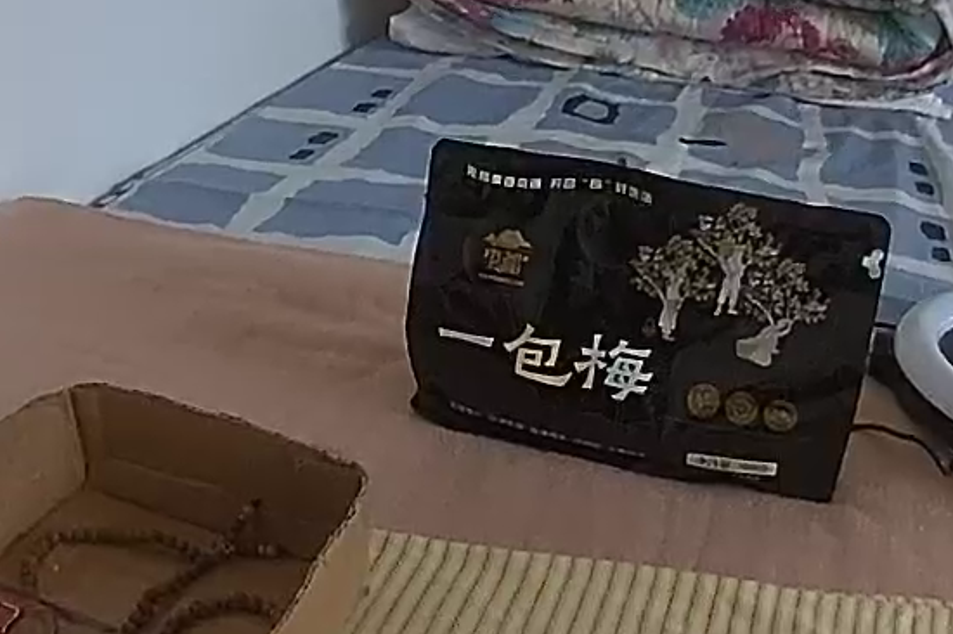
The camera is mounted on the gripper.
### For grasp planning: is the width of the black snack bag located at [647, 345] more than 0.07 m? Answer in JSON.
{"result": true}

### what sideways direction should the black snack bag located at [647, 345] move in to be centred in the image horizontally? Answer in JSON.
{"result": "left"}

